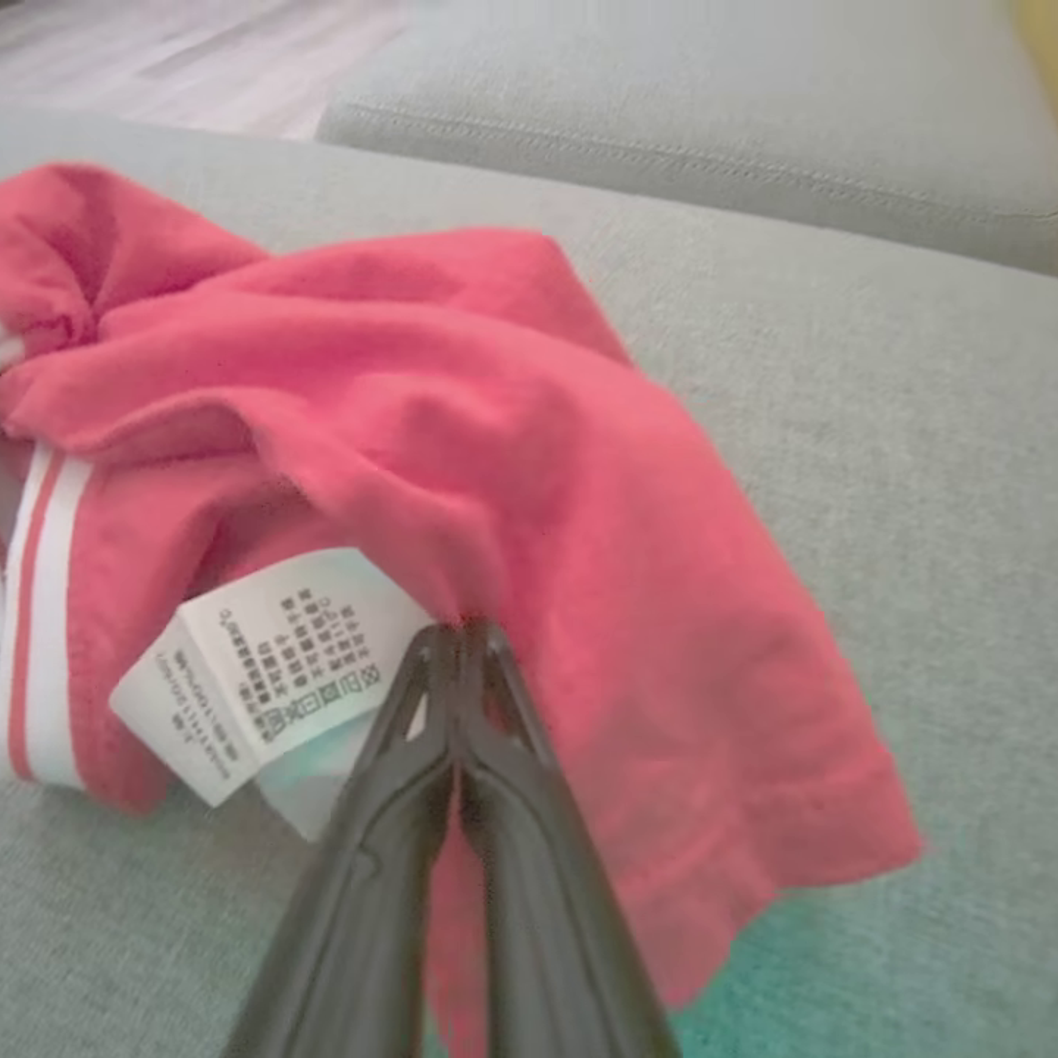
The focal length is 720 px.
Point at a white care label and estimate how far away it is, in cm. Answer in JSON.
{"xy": [275, 656], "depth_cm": 10.6}
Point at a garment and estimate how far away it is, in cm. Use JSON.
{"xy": [171, 406], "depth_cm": 12.3}
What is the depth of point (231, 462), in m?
0.126
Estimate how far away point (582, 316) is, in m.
0.160
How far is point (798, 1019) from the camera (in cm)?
12.5
